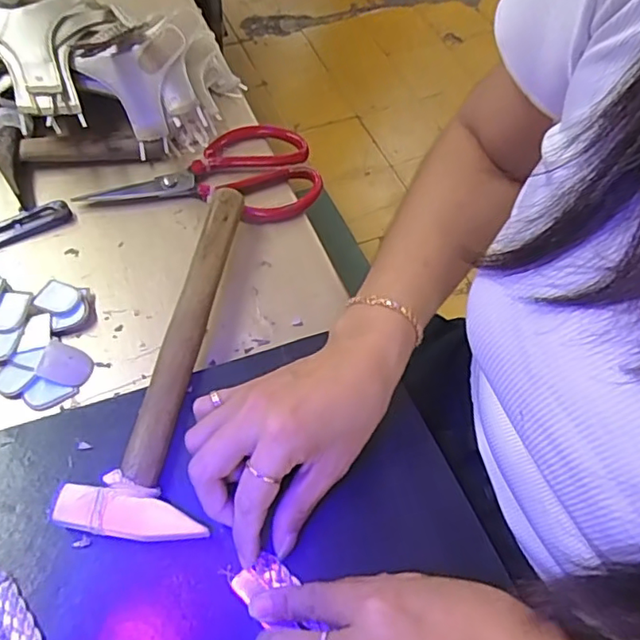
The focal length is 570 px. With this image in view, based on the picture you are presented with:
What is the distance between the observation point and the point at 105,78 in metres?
0.445

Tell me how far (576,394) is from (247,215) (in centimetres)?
29.6

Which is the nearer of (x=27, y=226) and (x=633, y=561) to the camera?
(x=633, y=561)

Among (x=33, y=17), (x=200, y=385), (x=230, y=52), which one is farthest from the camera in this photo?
(x=230, y=52)

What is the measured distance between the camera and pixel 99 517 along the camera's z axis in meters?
0.303

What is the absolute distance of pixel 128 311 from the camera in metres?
0.411

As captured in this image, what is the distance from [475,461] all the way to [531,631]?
0.131 meters

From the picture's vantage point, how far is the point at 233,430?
30.4cm

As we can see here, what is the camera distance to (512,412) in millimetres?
279

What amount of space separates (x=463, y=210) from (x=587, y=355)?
0.595 feet

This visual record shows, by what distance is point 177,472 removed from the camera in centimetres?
33.3

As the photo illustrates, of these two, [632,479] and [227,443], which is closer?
[632,479]

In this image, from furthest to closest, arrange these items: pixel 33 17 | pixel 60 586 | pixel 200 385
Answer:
pixel 33 17
pixel 200 385
pixel 60 586

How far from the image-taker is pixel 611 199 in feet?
0.700

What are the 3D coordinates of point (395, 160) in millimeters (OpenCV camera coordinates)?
(195, -424, 1511)

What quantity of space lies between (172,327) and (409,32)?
1.642m

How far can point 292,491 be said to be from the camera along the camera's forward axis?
31.5 centimetres

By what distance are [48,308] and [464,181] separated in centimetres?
30.4

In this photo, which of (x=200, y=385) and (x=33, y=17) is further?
(x=33, y=17)

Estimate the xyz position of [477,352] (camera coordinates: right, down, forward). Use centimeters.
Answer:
(8.0, 1.6, 30.1)

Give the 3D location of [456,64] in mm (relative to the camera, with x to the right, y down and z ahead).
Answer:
(391, -743, 1664)

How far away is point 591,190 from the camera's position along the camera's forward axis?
0.217 m

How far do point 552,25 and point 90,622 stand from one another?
37.8cm
